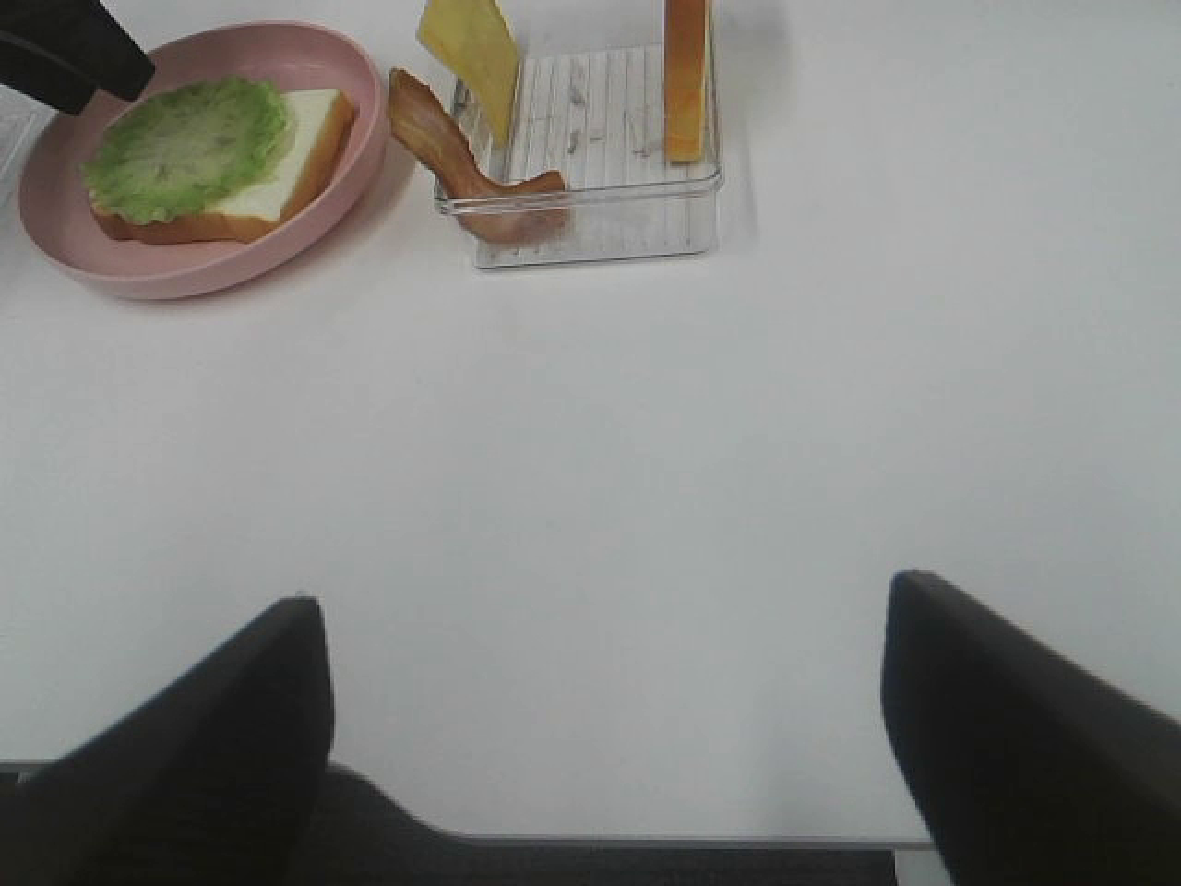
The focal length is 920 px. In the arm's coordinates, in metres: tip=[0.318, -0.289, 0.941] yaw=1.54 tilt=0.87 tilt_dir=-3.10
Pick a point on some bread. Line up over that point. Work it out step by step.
Bread: pixel (244, 216)
Going straight down, the gripper lands at: (628, 812)
Error right in the picture ≈ -0.189 m
Error up in the picture ≈ 0.280 m
Picture right, in the arm's axes = (cos(yaw), sin(yaw)) = (cos(1.54), sin(1.54)) = (0.031, 1.000)
Picture up, in the arm's axes = (-sin(yaw), cos(yaw)) = (-1.000, 0.031)
Move = error right · picture right + error up · picture up = -0.189 · (0.031, 1.000) + 0.280 · (-1.000, 0.031) = (-0.286, -0.180) m
Target = tip + move = (0.318, -0.289) + (-0.286, -0.180) = (0.032, -0.469) m
Distance to move = √((-0.286)² + (-0.180)²) = 0.338 m
Lined up already (within 0.02 m)? 0.338 ≥ 0.02, so no
